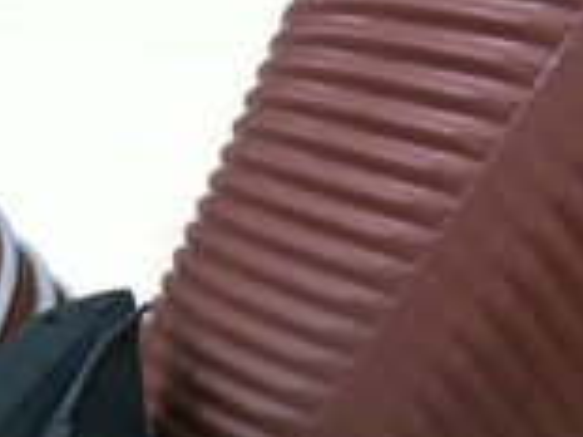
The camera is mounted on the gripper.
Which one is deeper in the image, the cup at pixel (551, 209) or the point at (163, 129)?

point at (163, 129)

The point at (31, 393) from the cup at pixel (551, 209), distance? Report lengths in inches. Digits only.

2.3

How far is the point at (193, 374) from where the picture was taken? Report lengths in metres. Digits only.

0.095

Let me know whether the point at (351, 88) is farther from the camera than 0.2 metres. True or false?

false

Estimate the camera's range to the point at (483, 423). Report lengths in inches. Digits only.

3.9

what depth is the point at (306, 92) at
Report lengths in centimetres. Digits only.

8.7

